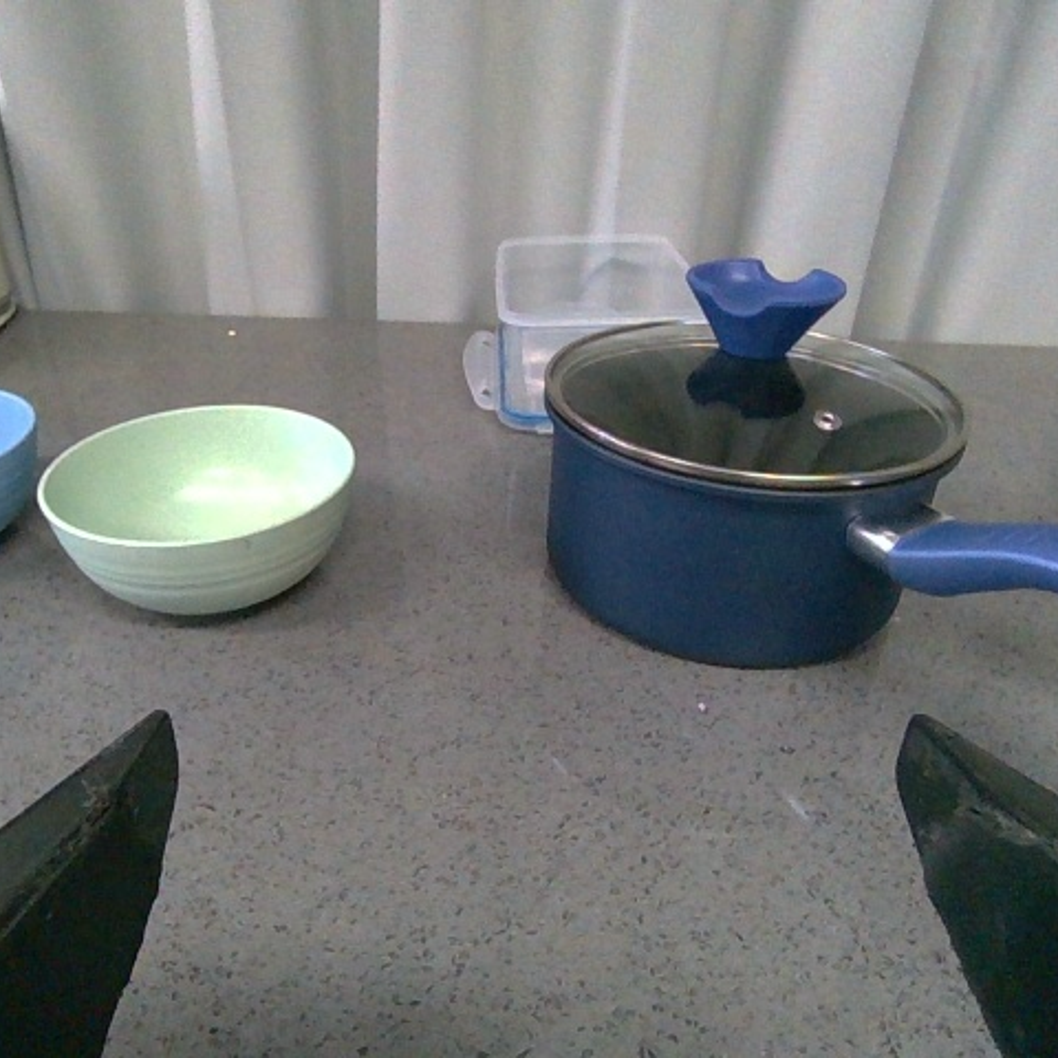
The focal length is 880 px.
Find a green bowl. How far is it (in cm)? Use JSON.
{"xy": [190, 508], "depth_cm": 42.9}
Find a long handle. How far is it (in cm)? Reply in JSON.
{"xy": [940, 556], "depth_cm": 27.6}
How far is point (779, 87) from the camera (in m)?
0.64
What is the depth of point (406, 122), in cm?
66.1
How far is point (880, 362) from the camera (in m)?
0.38
